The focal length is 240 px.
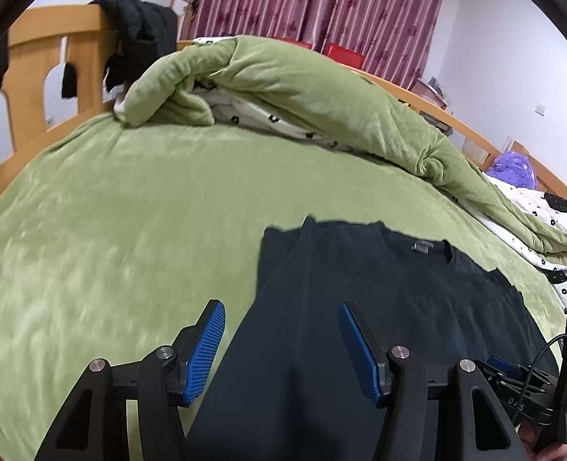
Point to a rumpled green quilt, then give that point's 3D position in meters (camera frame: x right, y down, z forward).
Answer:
(286, 88), at (0.007, -0.339, 0.505)

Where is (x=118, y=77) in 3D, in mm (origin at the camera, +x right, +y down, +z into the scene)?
(-536, -511, 536)

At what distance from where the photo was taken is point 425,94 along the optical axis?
1648 millimetres

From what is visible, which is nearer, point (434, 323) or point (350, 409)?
point (350, 409)

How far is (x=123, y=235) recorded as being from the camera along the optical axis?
0.247 meters

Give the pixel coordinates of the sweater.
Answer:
[369, 314]

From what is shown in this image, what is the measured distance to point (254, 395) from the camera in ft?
0.437

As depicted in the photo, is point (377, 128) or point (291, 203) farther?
point (377, 128)

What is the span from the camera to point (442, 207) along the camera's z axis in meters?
0.555

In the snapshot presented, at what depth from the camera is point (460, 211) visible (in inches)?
21.97

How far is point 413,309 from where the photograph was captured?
248mm

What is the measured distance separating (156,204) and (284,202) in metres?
0.192

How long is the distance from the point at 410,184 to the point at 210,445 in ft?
2.228

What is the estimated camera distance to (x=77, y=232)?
8.96 inches

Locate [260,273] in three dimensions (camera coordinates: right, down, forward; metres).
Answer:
(-0.023, 0.042, 0.233)

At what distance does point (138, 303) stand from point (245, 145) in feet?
1.395

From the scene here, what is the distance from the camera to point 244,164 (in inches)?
17.46

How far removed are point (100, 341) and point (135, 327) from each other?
3.8cm

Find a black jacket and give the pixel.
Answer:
[140,36]

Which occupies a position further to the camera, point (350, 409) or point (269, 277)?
point (269, 277)
